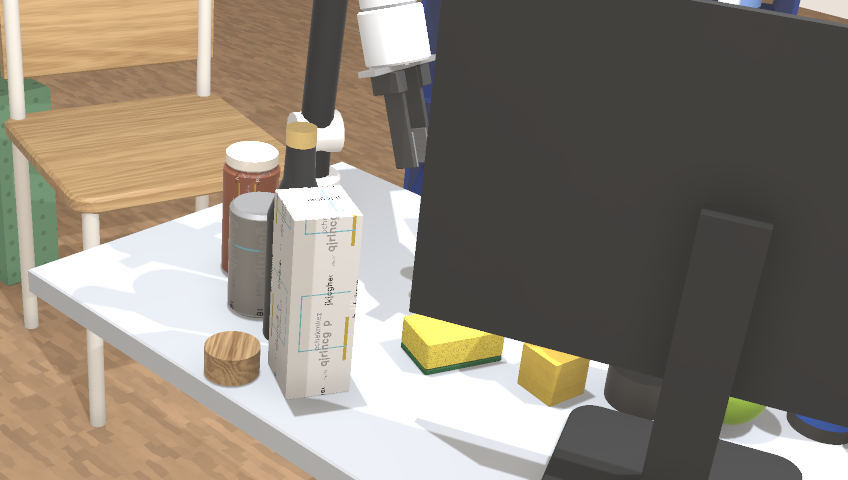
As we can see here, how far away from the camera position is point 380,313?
1.26 metres

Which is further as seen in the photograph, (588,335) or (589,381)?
(589,381)

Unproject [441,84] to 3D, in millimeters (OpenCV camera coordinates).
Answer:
(14, -128, 948)

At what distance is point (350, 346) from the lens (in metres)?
1.09

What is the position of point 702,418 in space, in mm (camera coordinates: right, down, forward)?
(233, 149, 959)

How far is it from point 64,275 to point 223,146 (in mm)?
899

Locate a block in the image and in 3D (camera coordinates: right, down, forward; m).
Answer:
[552,374], at (0.125, 0.131, 1.115)

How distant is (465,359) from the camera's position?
1.17m

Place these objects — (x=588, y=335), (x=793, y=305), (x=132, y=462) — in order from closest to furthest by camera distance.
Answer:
(x=793, y=305) → (x=588, y=335) → (x=132, y=462)

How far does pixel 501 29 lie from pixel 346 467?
0.40 meters

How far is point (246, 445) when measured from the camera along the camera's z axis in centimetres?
208.8

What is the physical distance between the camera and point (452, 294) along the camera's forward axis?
3.360 ft

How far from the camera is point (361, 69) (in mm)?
4071

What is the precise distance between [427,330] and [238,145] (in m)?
0.30

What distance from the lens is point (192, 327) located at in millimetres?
1197

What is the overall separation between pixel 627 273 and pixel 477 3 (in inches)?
10.05

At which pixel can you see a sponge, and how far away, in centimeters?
[447,345], 115.2 centimeters

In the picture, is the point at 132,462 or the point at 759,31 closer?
the point at 759,31

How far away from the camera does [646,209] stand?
3.052ft
